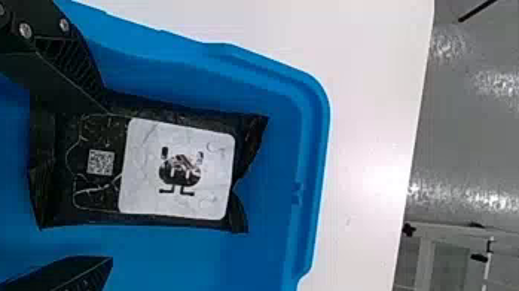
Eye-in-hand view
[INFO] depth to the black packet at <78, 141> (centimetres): 18.0
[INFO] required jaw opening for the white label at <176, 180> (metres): 0.067
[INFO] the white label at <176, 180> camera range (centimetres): 19.9
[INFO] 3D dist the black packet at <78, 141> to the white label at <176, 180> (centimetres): 6.0
